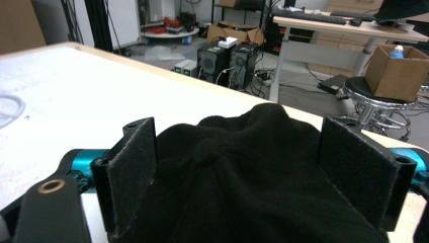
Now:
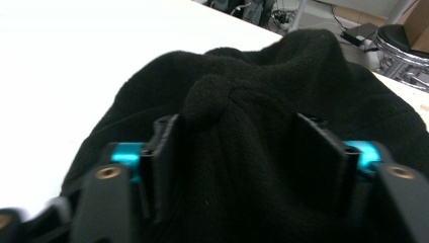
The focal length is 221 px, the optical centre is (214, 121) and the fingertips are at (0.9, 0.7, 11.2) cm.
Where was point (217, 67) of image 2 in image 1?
[210, 133]
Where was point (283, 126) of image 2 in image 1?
[249, 162]
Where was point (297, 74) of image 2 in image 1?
[254, 135]
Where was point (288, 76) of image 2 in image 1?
[249, 136]
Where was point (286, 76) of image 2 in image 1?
[248, 136]
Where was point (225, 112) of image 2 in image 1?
[216, 158]
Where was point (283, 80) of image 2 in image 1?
[246, 139]
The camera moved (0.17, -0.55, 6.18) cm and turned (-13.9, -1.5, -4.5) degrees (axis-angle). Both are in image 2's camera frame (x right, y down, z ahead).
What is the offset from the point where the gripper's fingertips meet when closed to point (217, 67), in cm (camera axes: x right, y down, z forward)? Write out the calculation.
In image 1: (210, 133)
Lens distortion: small, but there's too little parallax to triangulate reliably
Depth ≈ 13.5 cm
Right of the camera = (x - centre x) * depth / focal length = (217 - 214) * 13.5 / 221 = 0.2 cm
Down from the camera = (y - centre y) * depth / focal length = (67 - 121) * 13.5 / 221 = -3.3 cm
From the fingertips = (right, down, depth) - fingertips = (0.2, -3.3, 13.5) - (0.9, 0.7, 11.2) = (-0.7, -4.0, 2.3) cm
Between the fingers? no
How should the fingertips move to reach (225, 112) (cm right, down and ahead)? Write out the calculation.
In image 1: (216, 158)
Lens distortion: small
Corrected for the turn = (216, 158) rotated by (13.9, 1.5, 4.5) degrees = (221, 104)
Parallax in y = 104 - 112 = -8 px, too small to triangulate
Depth ≈ 9.4 cm
Right of the camera = (x - centre x) * depth / focal length = (225 - 214) * 9.4 / 221 = 0.5 cm
Down from the camera = (y - centre y) * depth / focal length = (112 - 121) * 9.4 / 221 = -0.4 cm
From the fingertips = (right, down, depth) - fingertips = (0.5, -0.4, 9.4) - (0.9, 0.7, 11.2) = (-0.4, -1.1, -1.8) cm
Between the fingers? maybe
